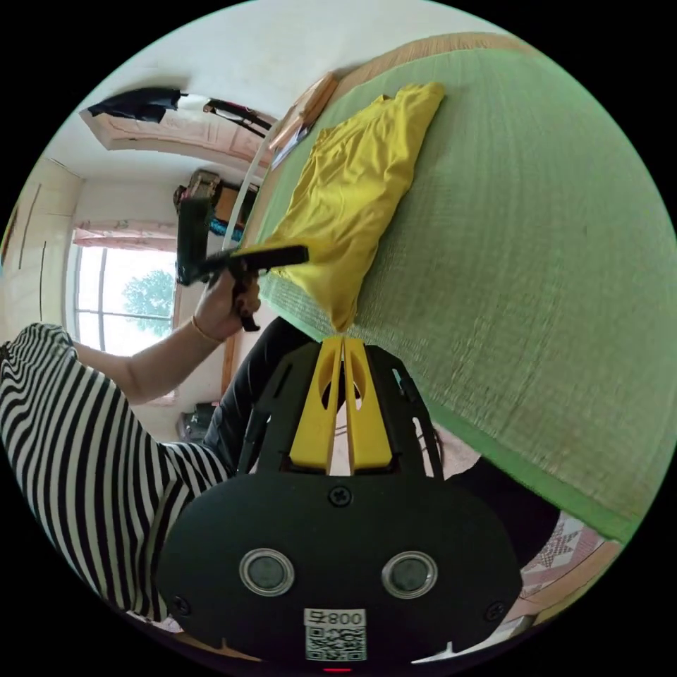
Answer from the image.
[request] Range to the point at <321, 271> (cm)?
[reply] Roughly 28.6 centimeters.
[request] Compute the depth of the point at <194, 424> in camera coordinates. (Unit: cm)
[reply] 309.9 centimeters from the camera.
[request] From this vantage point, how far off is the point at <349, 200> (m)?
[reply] It's 0.285 meters away.
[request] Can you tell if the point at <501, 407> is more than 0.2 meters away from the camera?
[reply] No.
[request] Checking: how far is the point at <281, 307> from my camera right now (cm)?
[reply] 44.5 centimeters.
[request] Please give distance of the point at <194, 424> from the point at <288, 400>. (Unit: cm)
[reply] I'd say 444.3 centimeters.
